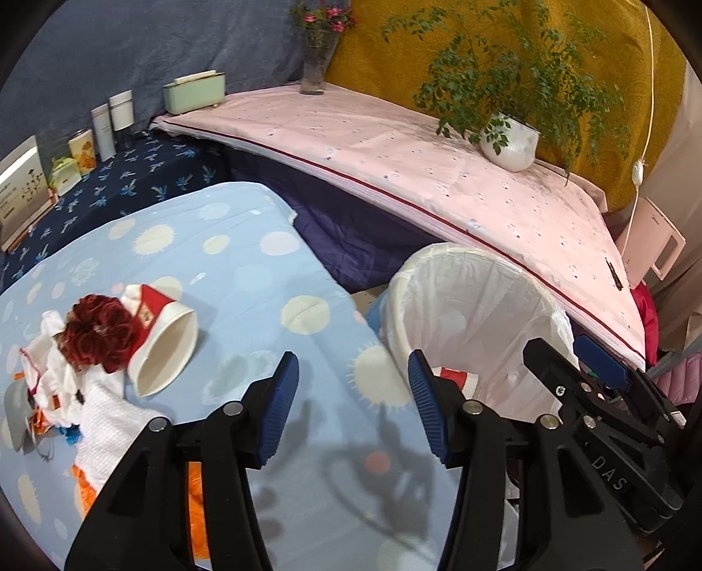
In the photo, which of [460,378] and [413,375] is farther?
[460,378]

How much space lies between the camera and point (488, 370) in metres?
0.395

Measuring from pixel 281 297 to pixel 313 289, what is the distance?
0.033 metres

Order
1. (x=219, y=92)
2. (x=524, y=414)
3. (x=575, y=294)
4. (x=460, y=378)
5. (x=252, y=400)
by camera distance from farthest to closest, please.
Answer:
(x=219, y=92) > (x=460, y=378) > (x=575, y=294) > (x=524, y=414) > (x=252, y=400)

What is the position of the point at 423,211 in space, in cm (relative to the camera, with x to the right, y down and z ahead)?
(10.0, -10.4, 35.9)

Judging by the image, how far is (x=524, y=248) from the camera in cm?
32.7

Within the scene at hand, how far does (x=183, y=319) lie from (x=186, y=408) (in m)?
0.073

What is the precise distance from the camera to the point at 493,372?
0.380m

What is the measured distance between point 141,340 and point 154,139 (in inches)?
33.20

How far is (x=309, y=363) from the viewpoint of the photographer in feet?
0.717

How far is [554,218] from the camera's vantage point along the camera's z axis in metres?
0.442

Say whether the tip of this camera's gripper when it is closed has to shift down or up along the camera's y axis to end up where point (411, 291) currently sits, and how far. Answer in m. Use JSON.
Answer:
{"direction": "up", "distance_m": 0.027}

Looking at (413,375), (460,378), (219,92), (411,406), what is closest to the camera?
(413,375)

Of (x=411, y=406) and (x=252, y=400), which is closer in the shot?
(x=252, y=400)

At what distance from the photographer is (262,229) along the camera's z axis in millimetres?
324

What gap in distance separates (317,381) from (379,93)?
3.671 ft

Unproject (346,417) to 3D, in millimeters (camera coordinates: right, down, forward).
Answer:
(-4, 103, 193)

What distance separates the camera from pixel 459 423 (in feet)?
0.236

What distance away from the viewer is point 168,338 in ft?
0.562

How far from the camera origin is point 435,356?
45.4 centimetres

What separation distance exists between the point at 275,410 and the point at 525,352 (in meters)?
0.135

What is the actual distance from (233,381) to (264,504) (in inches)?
4.06

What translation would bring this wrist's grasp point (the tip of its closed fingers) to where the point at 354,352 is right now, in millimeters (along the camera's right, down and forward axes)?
(3, 24, 100)

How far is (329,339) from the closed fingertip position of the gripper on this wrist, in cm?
10.7

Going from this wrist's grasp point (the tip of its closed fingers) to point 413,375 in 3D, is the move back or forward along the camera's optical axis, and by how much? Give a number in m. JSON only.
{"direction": "back", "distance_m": 0.020}

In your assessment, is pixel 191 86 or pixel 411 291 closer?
pixel 411 291

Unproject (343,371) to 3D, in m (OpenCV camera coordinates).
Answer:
(-0.007, 0.072, 0.217)
